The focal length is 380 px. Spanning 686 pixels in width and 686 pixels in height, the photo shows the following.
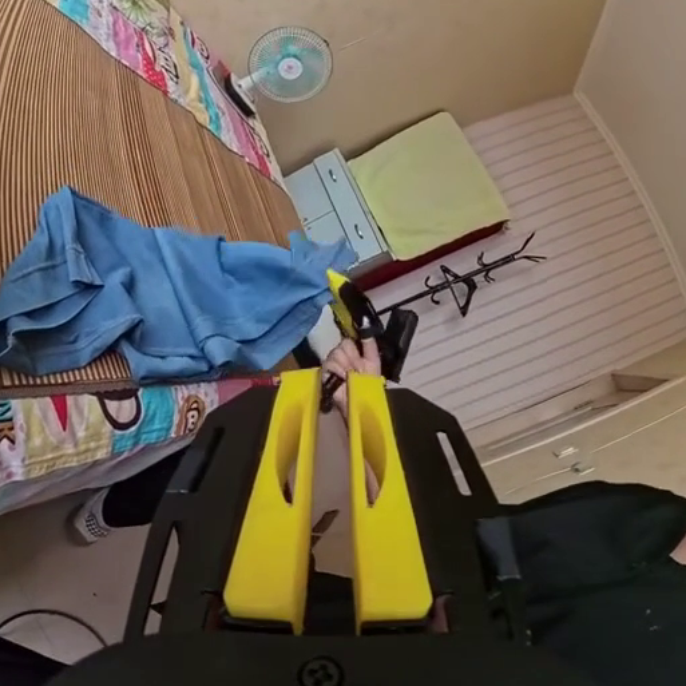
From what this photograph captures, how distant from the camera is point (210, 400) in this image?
69.7 cm

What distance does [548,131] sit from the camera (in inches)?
123.95

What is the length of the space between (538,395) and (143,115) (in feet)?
11.247

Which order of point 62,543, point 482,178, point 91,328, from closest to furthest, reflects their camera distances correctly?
1. point 91,328
2. point 62,543
3. point 482,178

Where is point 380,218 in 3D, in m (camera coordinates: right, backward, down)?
(0.316, -3.130, -1.062)

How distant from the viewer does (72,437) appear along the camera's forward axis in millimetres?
394

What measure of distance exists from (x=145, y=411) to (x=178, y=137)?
91.0cm

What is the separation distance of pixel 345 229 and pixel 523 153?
1.965 m

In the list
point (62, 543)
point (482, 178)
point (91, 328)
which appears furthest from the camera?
point (482, 178)

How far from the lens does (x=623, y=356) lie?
117.52 inches

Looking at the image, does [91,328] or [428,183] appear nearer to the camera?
[91,328]

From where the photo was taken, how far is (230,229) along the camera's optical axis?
1.116 meters

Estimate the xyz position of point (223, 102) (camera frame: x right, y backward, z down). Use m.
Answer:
(-0.576, -1.618, -1.201)

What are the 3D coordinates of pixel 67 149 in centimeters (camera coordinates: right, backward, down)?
(-50.3, -54.1, -37.4)

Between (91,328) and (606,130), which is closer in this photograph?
(91,328)

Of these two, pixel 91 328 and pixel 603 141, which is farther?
pixel 603 141

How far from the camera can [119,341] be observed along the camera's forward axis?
1.630 ft

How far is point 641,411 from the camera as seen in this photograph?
188.1cm

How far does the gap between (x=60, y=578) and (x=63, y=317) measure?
947 millimetres

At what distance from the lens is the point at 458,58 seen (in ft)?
7.914

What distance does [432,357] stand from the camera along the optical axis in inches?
132.47

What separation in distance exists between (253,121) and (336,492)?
2700 mm

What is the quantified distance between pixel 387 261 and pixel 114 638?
3.039 meters
